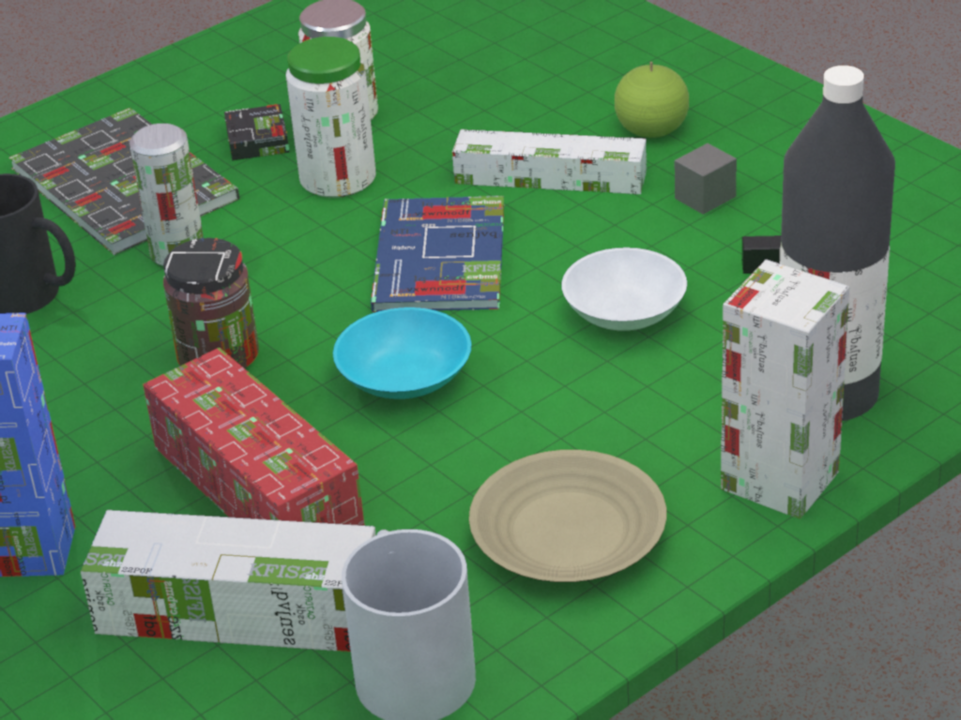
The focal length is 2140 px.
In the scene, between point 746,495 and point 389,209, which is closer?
point 746,495

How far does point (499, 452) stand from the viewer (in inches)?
70.98

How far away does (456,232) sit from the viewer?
6.718 feet

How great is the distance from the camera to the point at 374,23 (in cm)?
241.0

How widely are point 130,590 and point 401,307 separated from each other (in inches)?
17.99

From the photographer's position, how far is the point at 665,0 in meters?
3.777

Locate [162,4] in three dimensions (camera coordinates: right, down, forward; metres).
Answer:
(-0.576, -0.646, 3.876)

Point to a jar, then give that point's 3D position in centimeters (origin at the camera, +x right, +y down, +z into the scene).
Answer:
(330, 116), at (-14.5, -23.5, 206.6)

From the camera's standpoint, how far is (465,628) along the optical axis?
5.059 feet

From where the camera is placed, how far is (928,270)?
6.477 ft

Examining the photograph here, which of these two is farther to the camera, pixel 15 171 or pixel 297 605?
pixel 15 171

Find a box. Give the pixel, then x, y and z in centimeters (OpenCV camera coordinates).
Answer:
(256, 132), at (-23.0, -23.4, 219.6)

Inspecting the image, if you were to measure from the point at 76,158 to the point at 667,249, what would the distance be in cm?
62.3

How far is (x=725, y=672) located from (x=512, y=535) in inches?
33.16

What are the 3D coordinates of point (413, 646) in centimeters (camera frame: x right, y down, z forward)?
(-4.8, 20.3, 151.5)

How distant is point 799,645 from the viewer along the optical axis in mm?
2510

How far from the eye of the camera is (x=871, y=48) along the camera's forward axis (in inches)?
141.84

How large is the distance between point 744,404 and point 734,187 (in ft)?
1.477
